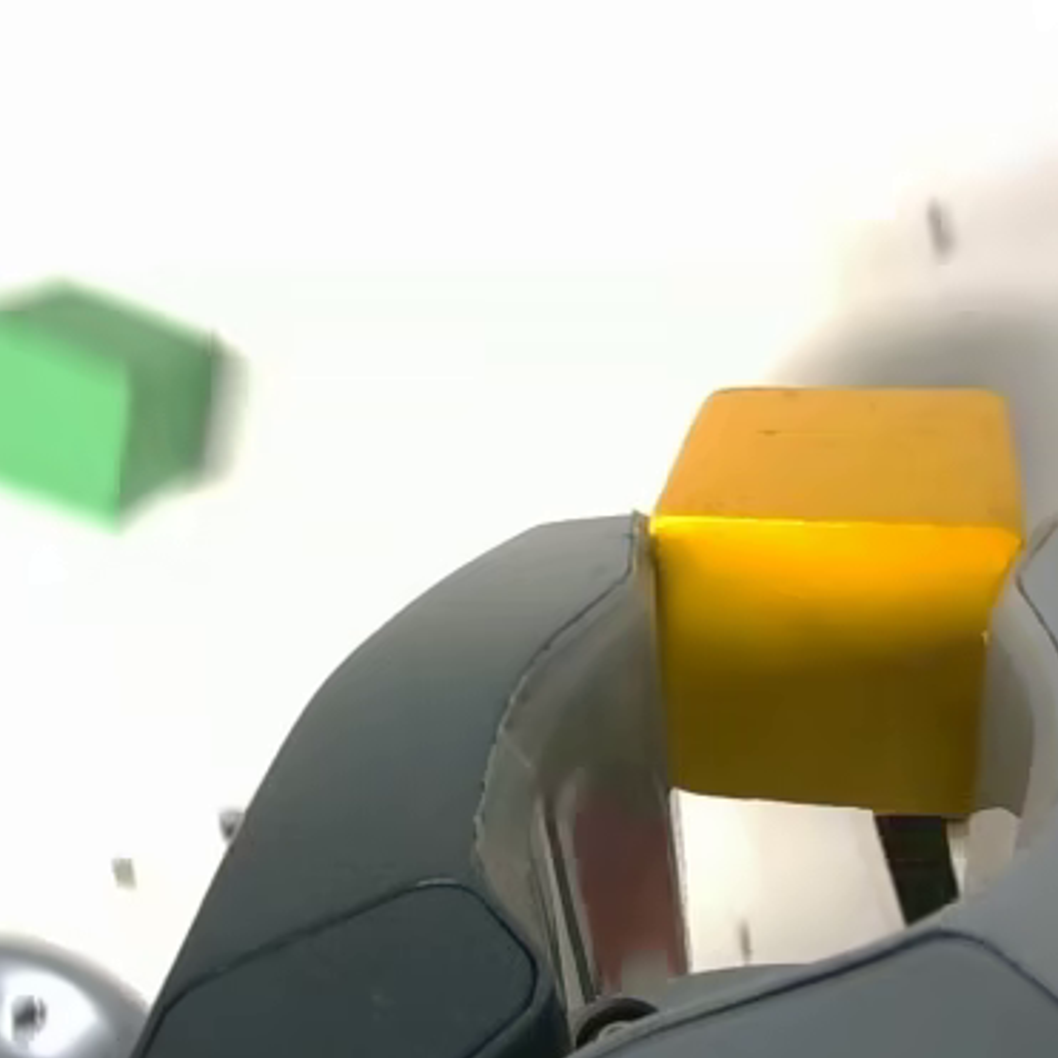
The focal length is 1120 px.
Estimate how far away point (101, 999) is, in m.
0.369
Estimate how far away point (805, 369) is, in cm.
25.7
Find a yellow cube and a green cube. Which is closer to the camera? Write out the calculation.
Yellow cube: pixel (842, 708), depth ≈ 11.9 cm
Green cube: pixel (81, 394), depth ≈ 23.7 cm
Comparison: 11.9 < 23.7
Answer: yellow cube
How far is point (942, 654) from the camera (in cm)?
11.4
